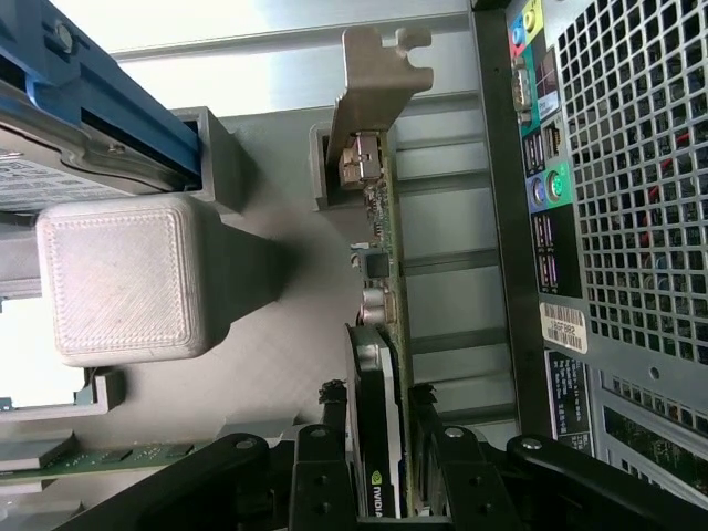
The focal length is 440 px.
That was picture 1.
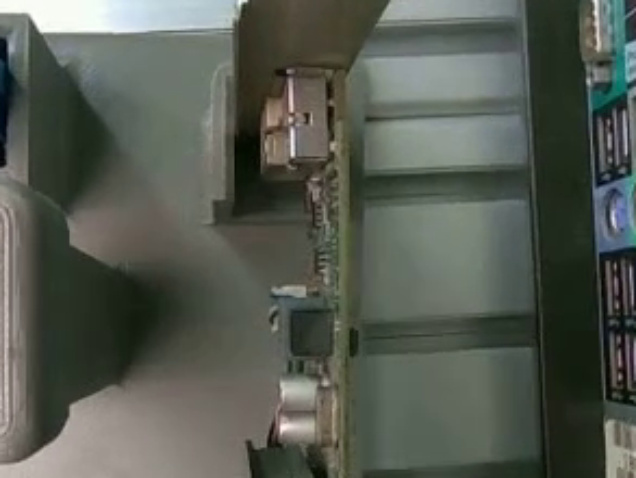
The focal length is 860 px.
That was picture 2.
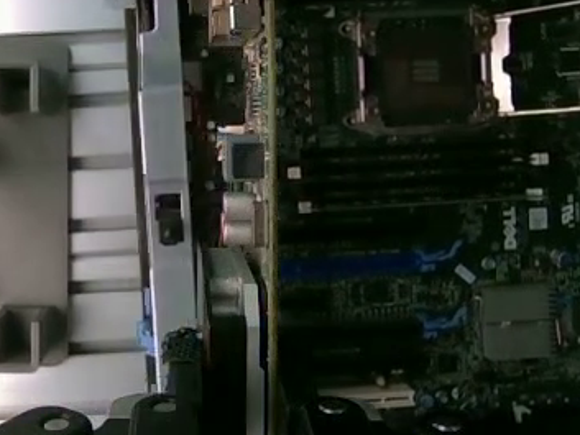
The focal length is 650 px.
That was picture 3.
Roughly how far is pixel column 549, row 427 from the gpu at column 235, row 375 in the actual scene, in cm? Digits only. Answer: 34.9
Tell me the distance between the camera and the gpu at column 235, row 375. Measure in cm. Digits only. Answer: 13.6
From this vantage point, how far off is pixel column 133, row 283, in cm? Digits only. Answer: 40.9
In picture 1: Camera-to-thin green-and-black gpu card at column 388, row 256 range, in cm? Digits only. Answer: 14.1
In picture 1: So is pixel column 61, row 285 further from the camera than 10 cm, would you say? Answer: no
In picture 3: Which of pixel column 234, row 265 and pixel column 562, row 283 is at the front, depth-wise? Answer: pixel column 234, row 265
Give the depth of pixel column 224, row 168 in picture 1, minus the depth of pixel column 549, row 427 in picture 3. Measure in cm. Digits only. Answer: -24.0
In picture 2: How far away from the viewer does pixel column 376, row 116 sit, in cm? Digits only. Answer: 23.9
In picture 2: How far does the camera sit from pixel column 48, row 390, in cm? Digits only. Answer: 8.7
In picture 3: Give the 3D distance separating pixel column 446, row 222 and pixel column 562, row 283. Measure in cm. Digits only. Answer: 8.5
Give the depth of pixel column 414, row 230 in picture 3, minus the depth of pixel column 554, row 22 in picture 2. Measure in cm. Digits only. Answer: 18.9
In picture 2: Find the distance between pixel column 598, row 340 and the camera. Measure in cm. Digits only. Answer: 21.8
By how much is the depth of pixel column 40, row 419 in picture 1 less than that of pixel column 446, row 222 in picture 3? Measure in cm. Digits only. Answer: 20.8
